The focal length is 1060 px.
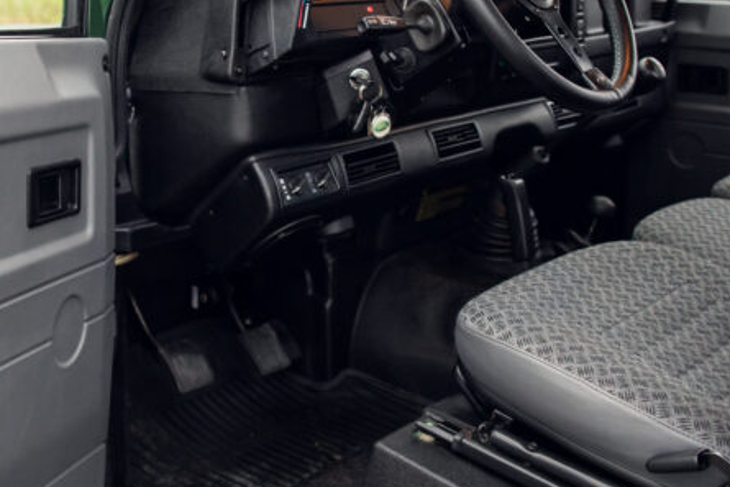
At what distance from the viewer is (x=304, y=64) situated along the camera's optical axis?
229 cm

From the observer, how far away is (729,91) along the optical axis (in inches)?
150

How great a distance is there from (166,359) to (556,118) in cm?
137

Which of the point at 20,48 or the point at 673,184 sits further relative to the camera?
the point at 673,184

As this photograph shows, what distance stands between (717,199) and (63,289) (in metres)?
1.94

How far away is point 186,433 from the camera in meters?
2.59

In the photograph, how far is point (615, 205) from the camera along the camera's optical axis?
390cm

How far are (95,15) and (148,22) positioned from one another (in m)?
0.43

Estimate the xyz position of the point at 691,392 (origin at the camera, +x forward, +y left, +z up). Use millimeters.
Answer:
(1773, -508, -232)

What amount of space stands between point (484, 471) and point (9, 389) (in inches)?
32.6

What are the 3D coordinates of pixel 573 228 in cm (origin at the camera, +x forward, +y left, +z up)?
(382, -71, 6)

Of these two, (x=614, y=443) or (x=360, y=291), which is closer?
(x=614, y=443)

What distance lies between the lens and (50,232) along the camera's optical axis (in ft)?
5.28

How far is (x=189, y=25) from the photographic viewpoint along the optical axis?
216 cm

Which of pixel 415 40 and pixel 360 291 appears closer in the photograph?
pixel 415 40

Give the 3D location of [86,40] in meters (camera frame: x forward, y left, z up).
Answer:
(1.70, 0.46, 0.34)

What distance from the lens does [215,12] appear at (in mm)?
2127

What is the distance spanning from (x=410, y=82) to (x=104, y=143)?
0.92m

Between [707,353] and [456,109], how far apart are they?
3.71ft

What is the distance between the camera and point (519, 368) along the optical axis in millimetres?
1837

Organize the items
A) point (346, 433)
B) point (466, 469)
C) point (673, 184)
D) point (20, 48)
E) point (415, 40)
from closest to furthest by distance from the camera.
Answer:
point (20, 48) → point (466, 469) → point (415, 40) → point (346, 433) → point (673, 184)

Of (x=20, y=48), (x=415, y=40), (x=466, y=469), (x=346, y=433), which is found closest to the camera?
(x=20, y=48)

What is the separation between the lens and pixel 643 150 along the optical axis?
3.92m
